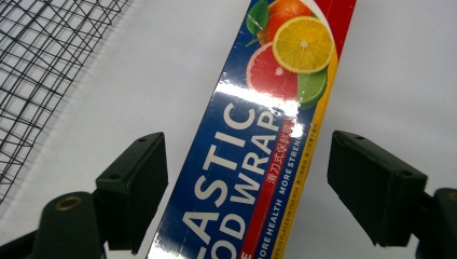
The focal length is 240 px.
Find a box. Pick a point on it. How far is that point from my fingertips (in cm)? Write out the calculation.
Where the fingertips would meet: at (246, 143), depth ≈ 11.2 cm
Box: at (227, 219), depth ≈ 9.4 cm
Ahead = object depth − fingertip depth = 9.4 − 11.2 = -1.8 cm
Right of the fingertips ≈ -0.9 cm
Down from the fingertips ≈ 3.0 cm
Total distance = √(ahead² + right² + down²) = √((-1.8)² + (-0.9)² + 3.0²) = 3.6 cm
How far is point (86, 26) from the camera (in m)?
0.19
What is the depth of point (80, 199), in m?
0.06
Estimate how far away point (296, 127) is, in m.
0.10
